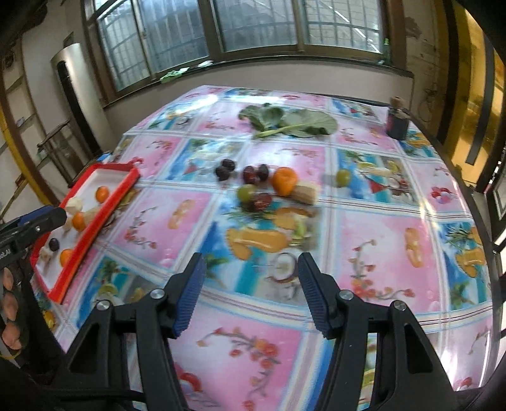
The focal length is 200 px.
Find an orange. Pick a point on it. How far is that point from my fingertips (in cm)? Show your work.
Where the fingertips would meet: pixel (252, 262), depth ≈ 12.9 cm
Orange: pixel (285, 179), depth ≈ 22.7 cm
Forward = object depth - fingertip depth = 22.7 - 12.9 = 9.8 cm
Right of the fingertips ≈ 4.0 cm
Down from the fingertips ≈ -7.1 cm
Distance = √(forward² + right² + down²) = √(9.8² + 4.0² + (-7.1)²) = 12.7 cm
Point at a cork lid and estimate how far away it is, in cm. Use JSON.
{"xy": [396, 101], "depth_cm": 27.2}
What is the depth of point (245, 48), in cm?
106.6
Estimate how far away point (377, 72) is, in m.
0.797
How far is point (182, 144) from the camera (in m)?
0.382
